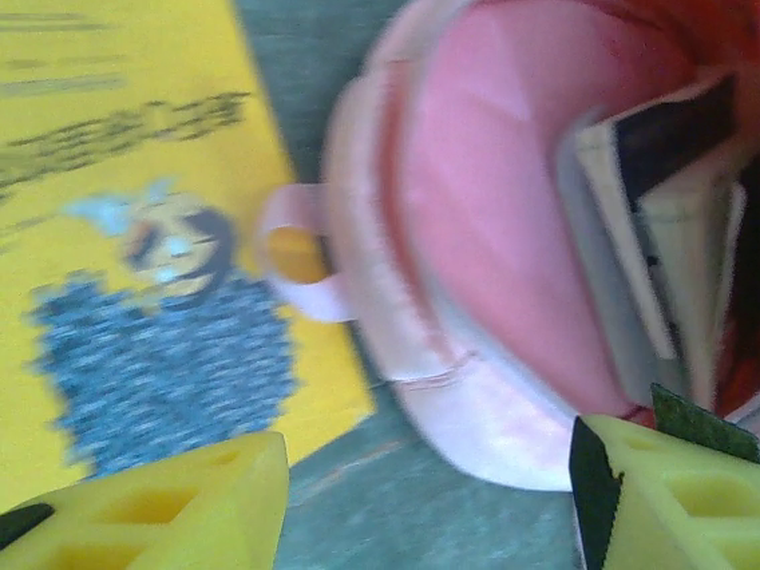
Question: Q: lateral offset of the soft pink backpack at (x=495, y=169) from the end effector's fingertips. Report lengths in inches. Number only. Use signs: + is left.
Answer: -1.5

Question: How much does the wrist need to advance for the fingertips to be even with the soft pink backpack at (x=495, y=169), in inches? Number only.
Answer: 8.7

